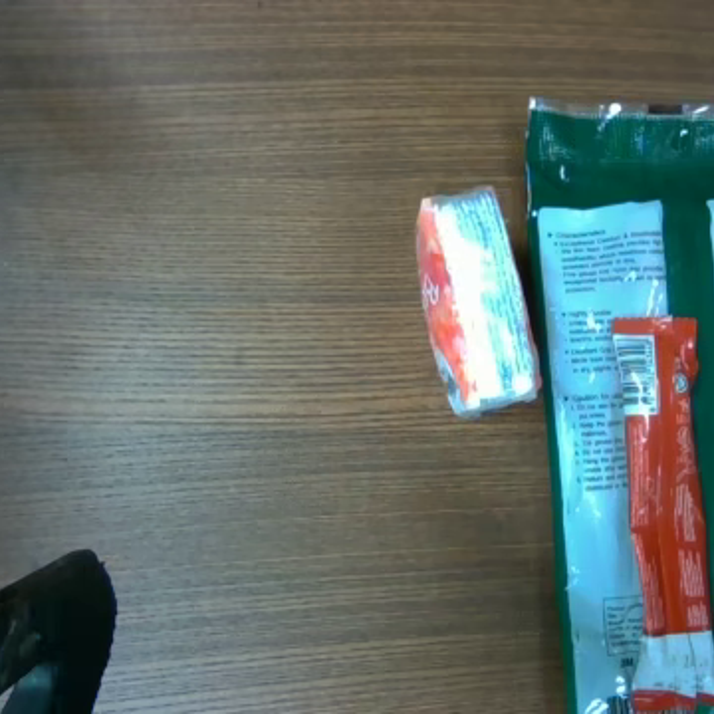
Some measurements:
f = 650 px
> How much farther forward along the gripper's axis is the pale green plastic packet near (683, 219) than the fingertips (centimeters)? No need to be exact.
19 cm
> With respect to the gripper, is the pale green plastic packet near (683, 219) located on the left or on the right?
Right
